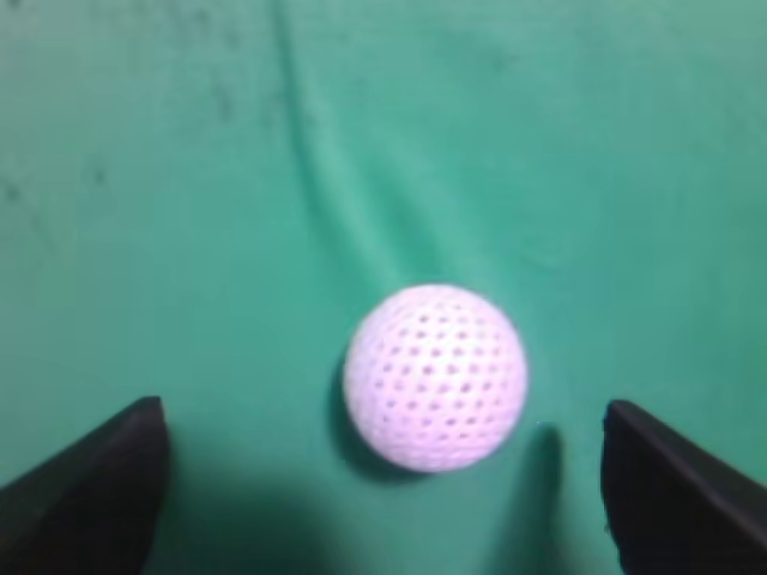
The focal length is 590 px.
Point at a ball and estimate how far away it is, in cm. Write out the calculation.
Location: (435, 379)
Opposite edges: (436, 284), (436, 471)
Size in the image = 471 − 284 = 187 px
Real size ≈ 3.9 cm
Depth = focal length × real size ÷ size in the image = 590 × 3.9 ÷ 187 = 12.3 cm
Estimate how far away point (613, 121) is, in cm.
14.1
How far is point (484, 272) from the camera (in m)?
0.148
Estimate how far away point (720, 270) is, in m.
0.148
